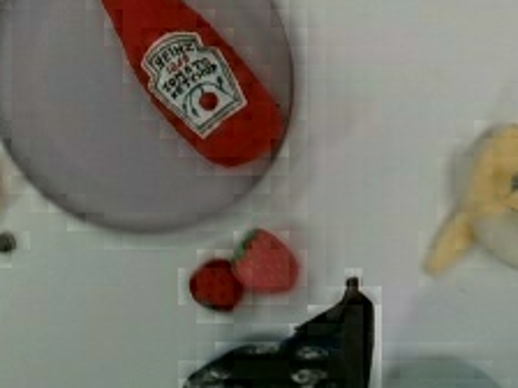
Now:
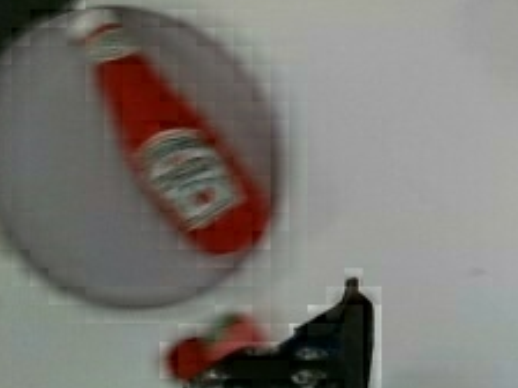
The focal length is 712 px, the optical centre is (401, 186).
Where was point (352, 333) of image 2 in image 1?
on the gripper
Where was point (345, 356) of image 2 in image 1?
on the gripper
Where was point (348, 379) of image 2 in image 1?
on the gripper
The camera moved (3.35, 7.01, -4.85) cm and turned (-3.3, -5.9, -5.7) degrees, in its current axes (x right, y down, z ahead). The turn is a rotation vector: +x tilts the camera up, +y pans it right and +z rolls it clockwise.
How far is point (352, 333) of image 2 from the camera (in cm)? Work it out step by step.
Same point in image 1: it moves with the camera, so can't triangulate
Estimated depth ≈ 13.3 cm
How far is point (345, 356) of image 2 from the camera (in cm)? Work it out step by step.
Same point in image 1: it moves with the camera, so can't triangulate
Estimated depth ≈ 12.2 cm
